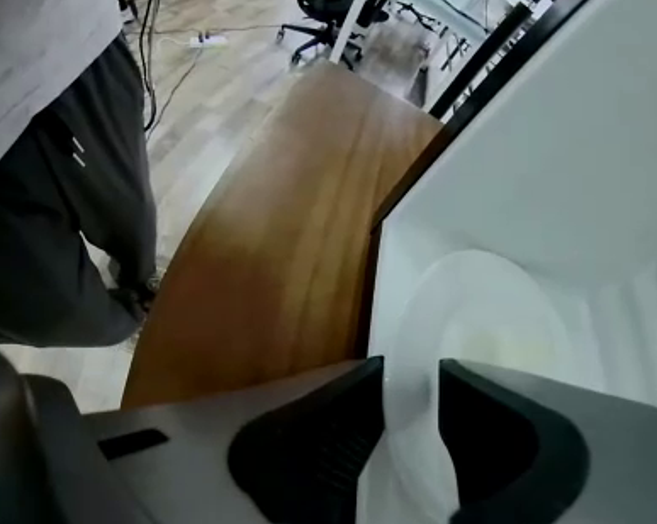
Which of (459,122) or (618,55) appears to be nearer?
(618,55)

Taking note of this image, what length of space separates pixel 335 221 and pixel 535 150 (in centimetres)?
16.4

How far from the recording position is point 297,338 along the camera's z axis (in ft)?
0.593

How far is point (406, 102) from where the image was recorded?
1.078ft

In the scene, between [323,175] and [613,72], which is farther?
[323,175]

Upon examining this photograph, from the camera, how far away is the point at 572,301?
6.48 inches

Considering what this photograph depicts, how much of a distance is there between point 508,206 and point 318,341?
0.153 m

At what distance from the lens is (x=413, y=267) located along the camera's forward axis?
6.04 inches

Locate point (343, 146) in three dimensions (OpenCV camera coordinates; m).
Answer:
(0.012, -0.122, 0.259)

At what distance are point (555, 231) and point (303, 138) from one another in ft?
0.790

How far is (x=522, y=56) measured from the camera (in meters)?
0.062

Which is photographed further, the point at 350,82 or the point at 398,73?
the point at 398,73

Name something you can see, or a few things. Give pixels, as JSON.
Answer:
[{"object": "white plate", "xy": [472, 334]}]

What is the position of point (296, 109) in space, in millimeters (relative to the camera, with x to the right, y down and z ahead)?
(-43, -166, 263)

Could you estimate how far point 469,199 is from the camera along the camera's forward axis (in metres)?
0.123

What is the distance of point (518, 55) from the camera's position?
0.064m

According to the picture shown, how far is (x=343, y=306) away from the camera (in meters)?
0.197

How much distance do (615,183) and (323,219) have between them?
0.212 metres
